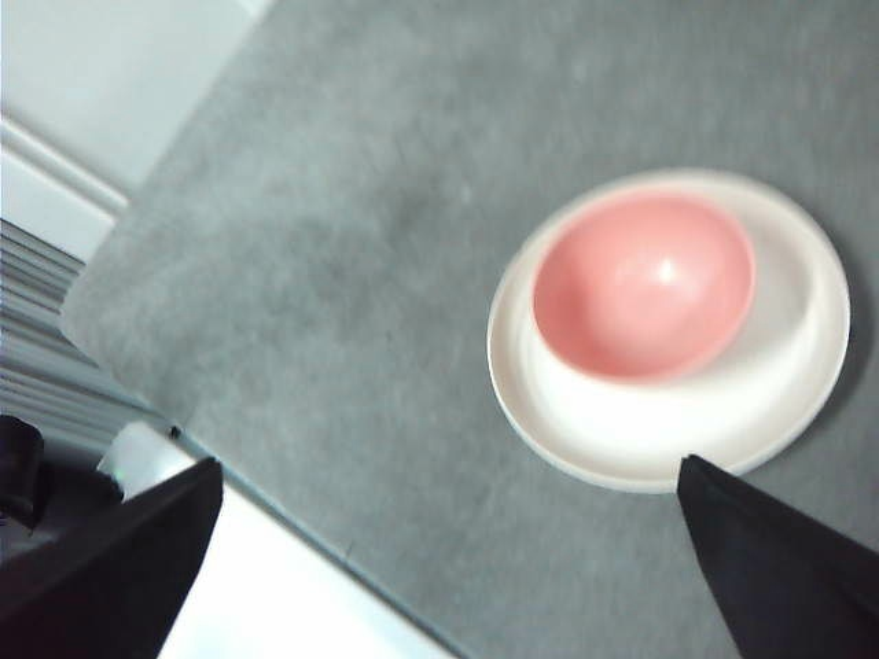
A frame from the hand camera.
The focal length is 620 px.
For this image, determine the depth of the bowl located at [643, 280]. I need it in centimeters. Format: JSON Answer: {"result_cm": 40.1}
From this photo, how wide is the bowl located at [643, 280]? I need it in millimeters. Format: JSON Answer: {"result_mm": 119}
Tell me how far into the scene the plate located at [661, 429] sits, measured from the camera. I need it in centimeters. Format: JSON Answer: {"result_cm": 35.3}
